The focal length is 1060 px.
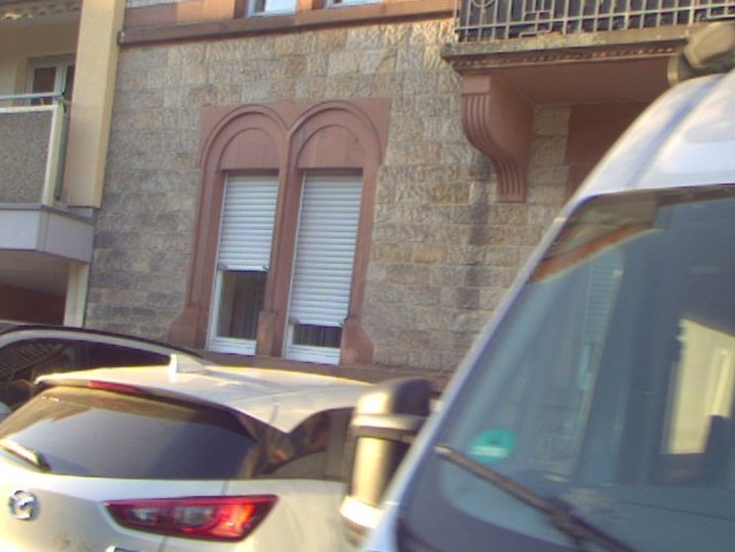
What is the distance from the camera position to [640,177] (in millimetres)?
2211

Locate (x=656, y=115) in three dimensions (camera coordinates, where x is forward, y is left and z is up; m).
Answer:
(2.51, -0.67, 0.35)

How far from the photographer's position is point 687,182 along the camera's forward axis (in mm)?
2137

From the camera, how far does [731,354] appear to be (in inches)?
149

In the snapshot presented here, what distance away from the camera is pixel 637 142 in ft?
7.70

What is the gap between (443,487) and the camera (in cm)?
168

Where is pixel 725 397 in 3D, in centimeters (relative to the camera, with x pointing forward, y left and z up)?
(375, -128, -42)

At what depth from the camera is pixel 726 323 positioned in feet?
12.3

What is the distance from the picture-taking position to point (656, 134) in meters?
2.39

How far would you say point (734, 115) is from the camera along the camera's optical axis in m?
2.28

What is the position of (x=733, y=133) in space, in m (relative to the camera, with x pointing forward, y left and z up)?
(2.20, -0.75, 0.27)

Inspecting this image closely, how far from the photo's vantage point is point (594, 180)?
2.21m
